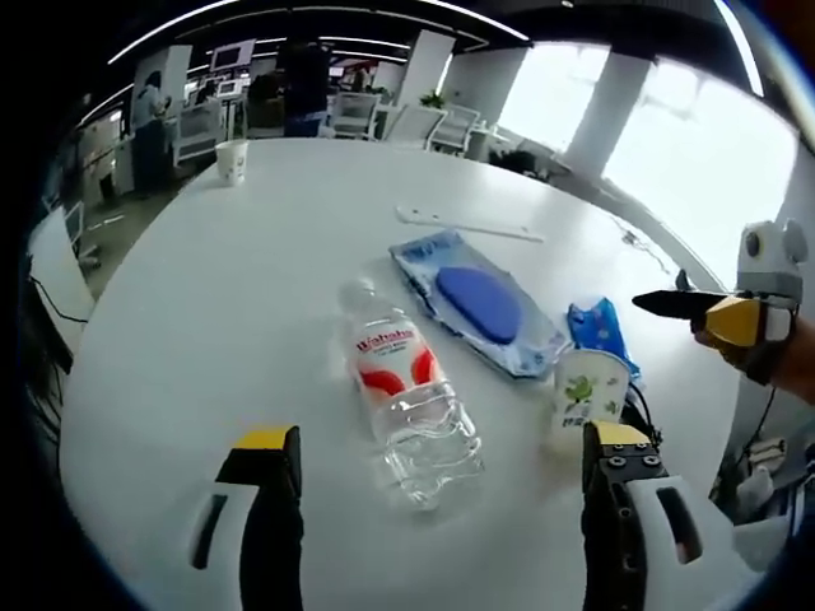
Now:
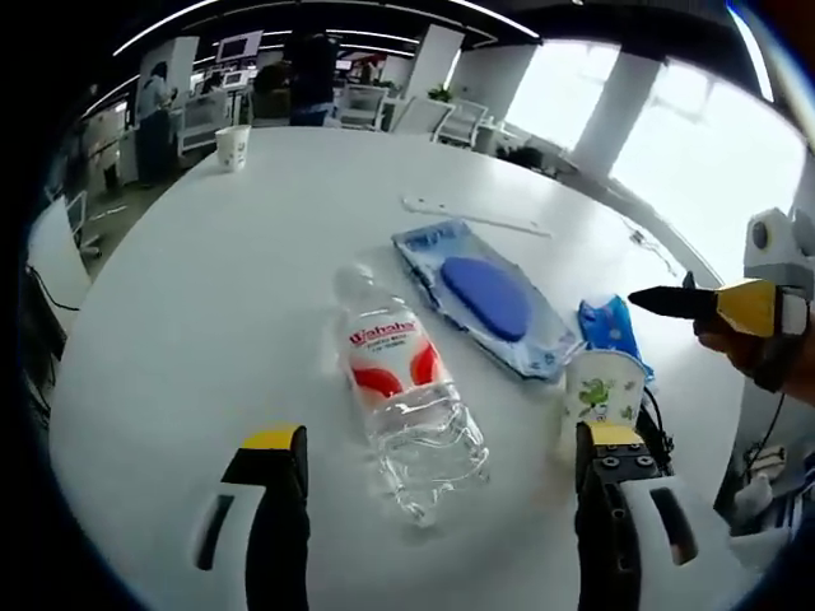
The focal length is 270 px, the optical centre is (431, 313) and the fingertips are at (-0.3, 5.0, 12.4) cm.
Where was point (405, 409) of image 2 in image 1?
[406, 406]
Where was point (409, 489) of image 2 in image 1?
[413, 478]
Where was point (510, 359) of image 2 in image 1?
[501, 361]
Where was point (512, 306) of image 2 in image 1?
[504, 311]
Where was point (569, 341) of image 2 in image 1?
[559, 342]
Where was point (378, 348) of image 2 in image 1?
[383, 353]
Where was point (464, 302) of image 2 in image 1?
[458, 309]
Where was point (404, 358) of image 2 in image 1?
[405, 361]
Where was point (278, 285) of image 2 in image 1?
[284, 298]
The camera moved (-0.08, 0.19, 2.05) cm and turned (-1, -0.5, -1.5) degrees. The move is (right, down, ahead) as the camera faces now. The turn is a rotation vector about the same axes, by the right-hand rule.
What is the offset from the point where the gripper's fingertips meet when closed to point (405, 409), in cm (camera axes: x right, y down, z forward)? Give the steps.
In image 1: (406, 406)
Lens distortion: small
Without the rotation = (406, 406) rotated by (1, 0.5, 1.5) degrees = (406, 400)
Parallax in y = 400 - 409 = -9 px, too small to triangulate
Depth by eye ≈ 12.3 cm
Right of the camera ≈ -1.2 cm
Down from the camera ≈ 4.6 cm
Offset = (right, down, depth) - fingertips = (-1.2, 4.6, 12.3) - (-0.3, 5.0, 12.4) = (-0.9, -0.4, -0.1) cm
Between the fingers? yes
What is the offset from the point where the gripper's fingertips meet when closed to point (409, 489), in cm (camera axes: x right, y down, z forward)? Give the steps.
In image 1: (413, 478)
Lens distortion: too large to triangulate
Depth by eye ≈ 13.5 cm
Right of the camera ≈ -1.3 cm
Down from the camera ≈ 10.4 cm
Offset = (right, down, depth) - fingertips = (-1.3, 10.4, 13.5) - (-0.3, 5.0, 12.4) = (-1.0, 5.4, 1.1) cm
Between the fingers? no
